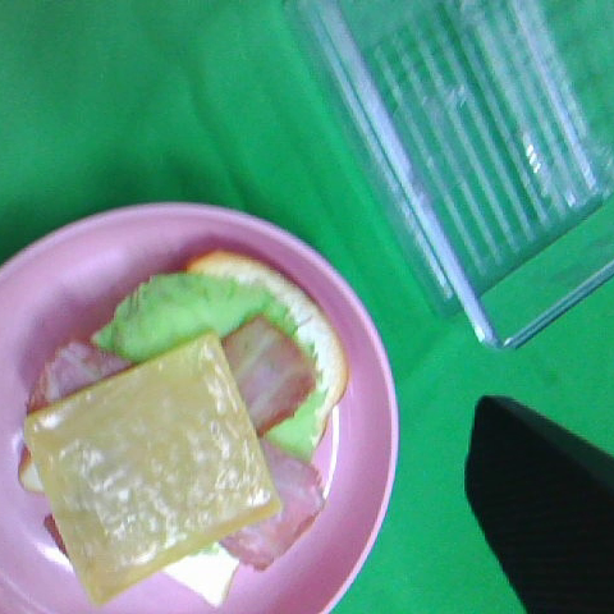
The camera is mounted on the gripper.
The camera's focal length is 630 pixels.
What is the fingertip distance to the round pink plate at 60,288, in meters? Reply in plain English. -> The gap between the jaw tips and the round pink plate at 60,288 is about 0.167m.
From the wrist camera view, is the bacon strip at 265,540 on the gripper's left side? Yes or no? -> No.
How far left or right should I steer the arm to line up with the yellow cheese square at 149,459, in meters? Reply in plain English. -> The off-center distance of the yellow cheese square at 149,459 from the gripper centerline is 0.026m left.
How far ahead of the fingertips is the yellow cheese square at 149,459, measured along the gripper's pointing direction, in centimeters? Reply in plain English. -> Only counting the approach direction, the yellow cheese square at 149,459 is forward of the fingertip plane by 11.7cm.
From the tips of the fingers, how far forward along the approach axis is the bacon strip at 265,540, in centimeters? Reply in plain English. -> The forward offset of the bacon strip at 265,540 from the gripper's fingertips along the approach axis is 11.5cm.
